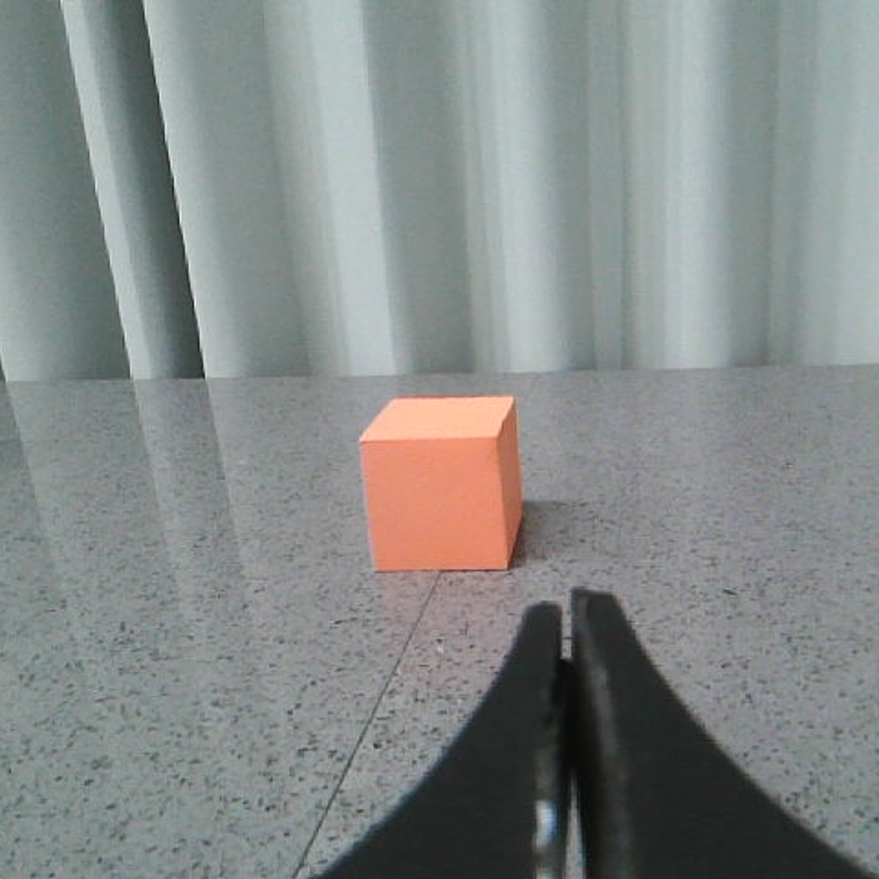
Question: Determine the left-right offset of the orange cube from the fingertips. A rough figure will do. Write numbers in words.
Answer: left: five centimetres

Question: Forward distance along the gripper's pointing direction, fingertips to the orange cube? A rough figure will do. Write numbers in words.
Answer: twenty-five centimetres

